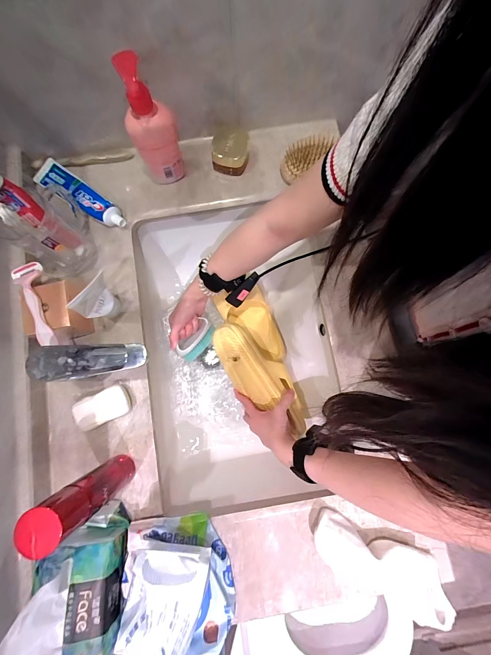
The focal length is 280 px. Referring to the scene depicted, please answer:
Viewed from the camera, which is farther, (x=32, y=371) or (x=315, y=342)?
(x=315, y=342)

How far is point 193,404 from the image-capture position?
605 mm

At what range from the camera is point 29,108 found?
17.30 inches

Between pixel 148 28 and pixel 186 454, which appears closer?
pixel 148 28

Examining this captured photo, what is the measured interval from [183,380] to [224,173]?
43.0cm

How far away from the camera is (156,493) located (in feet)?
1.391

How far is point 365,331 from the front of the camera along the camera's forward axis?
1.502 ft

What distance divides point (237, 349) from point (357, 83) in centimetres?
50.4

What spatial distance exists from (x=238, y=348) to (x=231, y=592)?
359 millimetres

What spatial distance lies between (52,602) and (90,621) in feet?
0.173

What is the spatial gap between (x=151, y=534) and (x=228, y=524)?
4.39 inches

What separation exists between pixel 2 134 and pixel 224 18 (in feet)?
1.325

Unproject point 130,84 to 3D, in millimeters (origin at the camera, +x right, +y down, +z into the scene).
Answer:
(-151, -318, 362)

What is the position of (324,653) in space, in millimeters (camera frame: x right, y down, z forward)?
(234, 969, 818)

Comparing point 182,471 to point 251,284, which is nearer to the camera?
point 251,284

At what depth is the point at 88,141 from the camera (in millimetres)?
513

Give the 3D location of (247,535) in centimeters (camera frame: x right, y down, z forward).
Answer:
(0.4, 31.0, 41.1)

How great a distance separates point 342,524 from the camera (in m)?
0.399

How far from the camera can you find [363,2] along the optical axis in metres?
0.355

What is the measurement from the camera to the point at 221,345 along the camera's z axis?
21.39 inches

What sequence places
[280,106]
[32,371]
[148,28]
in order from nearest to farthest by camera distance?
[32,371], [148,28], [280,106]

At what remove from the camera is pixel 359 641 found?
832mm

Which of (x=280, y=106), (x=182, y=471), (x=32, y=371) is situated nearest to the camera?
(x=32, y=371)
